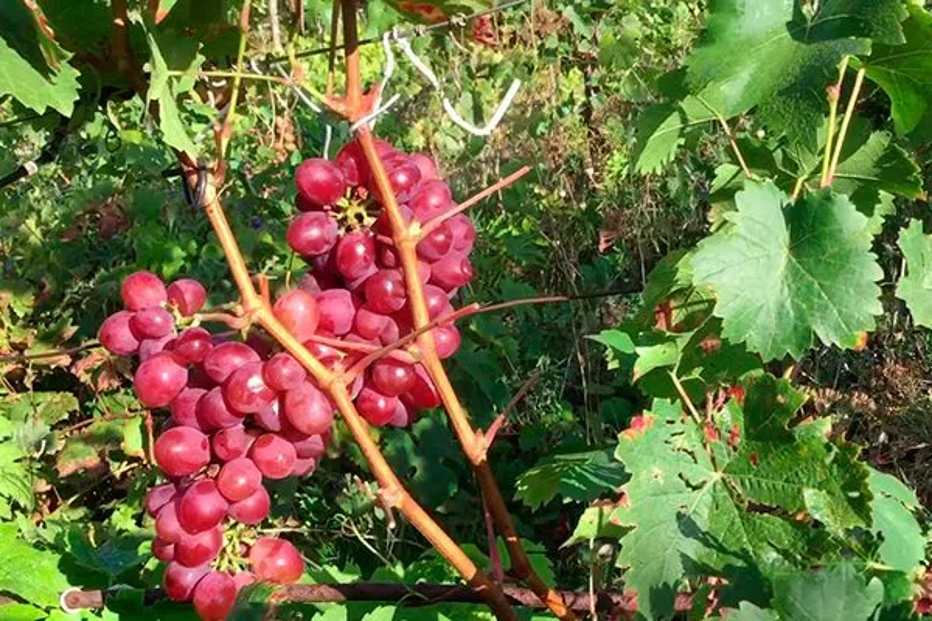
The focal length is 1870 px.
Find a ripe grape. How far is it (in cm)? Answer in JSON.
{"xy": [159, 379], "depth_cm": 90.1}
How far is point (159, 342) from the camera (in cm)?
91.5
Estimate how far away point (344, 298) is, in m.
0.901
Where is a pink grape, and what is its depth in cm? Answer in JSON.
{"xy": [227, 359], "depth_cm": 88.2}
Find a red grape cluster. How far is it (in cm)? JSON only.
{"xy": [378, 267], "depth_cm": 90.4}
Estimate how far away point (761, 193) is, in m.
0.936
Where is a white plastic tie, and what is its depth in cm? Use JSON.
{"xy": [449, 104], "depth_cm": 91.8}
